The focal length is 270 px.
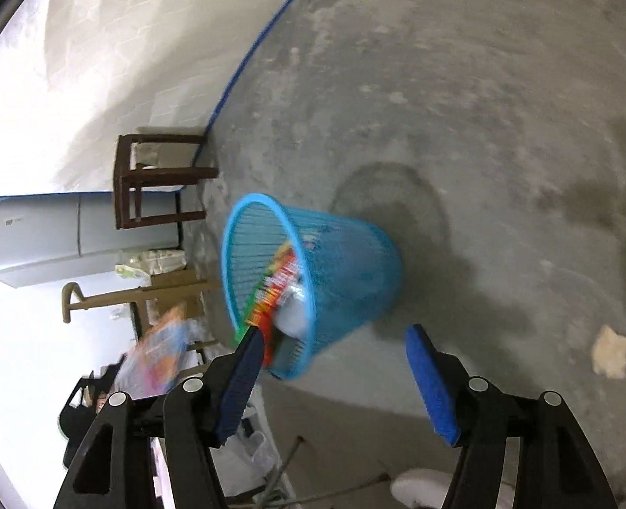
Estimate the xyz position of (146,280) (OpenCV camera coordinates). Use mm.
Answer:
(-1066, 153, 1493)

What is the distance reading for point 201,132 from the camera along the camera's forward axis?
110.8cm

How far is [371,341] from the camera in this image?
18.39 inches

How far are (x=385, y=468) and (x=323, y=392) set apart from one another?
247 mm

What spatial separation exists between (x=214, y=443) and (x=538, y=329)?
1.153 feet

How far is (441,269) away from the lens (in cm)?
34.7

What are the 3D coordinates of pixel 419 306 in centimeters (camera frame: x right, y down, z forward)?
(16.0, 7.8, 38.2)

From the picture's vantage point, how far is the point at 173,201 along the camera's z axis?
1668mm

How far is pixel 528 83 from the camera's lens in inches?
7.97

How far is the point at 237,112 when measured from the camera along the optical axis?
0.865 meters

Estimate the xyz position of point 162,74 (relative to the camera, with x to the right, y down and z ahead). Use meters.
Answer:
(-0.567, -0.661, 0.716)

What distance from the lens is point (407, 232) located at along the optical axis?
1.273 feet

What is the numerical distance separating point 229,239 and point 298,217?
149 millimetres

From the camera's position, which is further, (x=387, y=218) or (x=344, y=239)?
(x=387, y=218)

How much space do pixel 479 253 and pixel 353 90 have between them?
36.3 centimetres

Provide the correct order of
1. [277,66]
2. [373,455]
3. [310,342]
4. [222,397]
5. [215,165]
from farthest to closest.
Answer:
1. [215,165]
2. [277,66]
3. [373,455]
4. [310,342]
5. [222,397]

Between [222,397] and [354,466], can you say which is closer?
[222,397]

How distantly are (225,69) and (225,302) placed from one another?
3.071 ft

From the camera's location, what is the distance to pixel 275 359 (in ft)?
1.036

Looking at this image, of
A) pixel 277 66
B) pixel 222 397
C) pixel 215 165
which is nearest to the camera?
pixel 222 397

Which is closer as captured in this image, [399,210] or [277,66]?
[399,210]

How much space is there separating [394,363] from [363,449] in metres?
0.280

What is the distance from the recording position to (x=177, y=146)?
1.126 m
